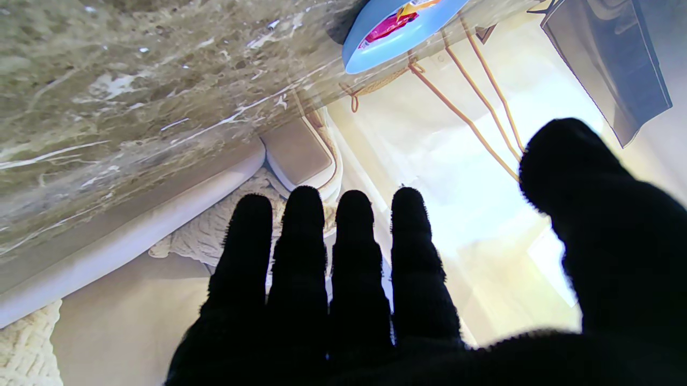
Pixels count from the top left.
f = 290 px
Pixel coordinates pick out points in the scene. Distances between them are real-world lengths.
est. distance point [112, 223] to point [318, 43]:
16 inches
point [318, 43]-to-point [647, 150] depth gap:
19 inches
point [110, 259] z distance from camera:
18 inches
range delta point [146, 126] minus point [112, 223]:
-7 inches
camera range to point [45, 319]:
17 inches
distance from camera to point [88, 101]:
7 inches
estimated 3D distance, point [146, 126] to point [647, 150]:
42 inches
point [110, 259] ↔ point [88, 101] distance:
15 inches
